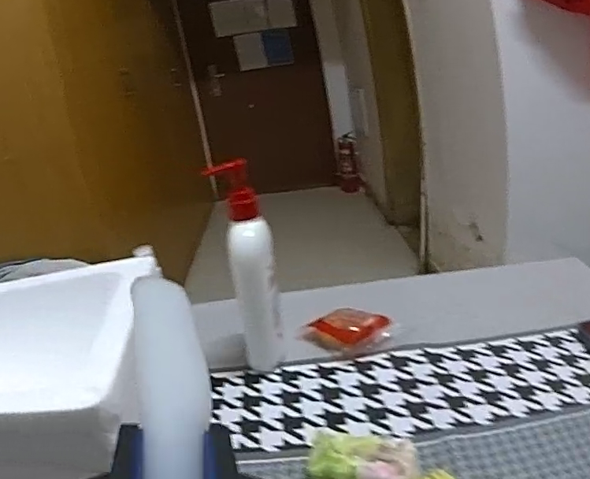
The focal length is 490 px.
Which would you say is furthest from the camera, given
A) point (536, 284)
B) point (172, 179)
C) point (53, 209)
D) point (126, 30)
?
point (172, 179)

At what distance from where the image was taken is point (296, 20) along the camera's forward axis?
3618 mm

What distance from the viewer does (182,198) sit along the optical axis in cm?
276.3

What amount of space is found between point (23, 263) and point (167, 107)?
61.98 inches

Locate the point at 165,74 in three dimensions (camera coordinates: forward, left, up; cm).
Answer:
(278.8, 74.5, 103.7)

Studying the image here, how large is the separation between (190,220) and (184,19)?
1816 mm

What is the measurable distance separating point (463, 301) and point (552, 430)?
22.6cm

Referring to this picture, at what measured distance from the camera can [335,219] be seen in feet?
10.801

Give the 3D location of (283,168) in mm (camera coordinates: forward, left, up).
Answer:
(4008, 78, 591)

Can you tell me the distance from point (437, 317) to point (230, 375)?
239 millimetres

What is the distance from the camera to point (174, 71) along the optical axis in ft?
10.194

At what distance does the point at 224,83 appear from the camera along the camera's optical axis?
3752 millimetres

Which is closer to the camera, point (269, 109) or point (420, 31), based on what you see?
point (420, 31)

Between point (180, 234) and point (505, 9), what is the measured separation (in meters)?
1.982

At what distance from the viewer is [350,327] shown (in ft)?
1.567

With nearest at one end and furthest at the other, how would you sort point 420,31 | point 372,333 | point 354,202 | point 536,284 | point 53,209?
point 372,333 < point 536,284 < point 53,209 < point 420,31 < point 354,202

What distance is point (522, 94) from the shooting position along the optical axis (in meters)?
1.267

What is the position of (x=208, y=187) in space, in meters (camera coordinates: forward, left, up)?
(3.758, 0.670, 0.411)

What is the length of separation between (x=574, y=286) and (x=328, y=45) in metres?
3.525

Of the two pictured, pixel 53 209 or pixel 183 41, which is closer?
pixel 53 209

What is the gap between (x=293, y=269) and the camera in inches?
101.45

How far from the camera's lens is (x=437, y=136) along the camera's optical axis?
6.371ft

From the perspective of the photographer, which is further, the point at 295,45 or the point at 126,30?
the point at 295,45
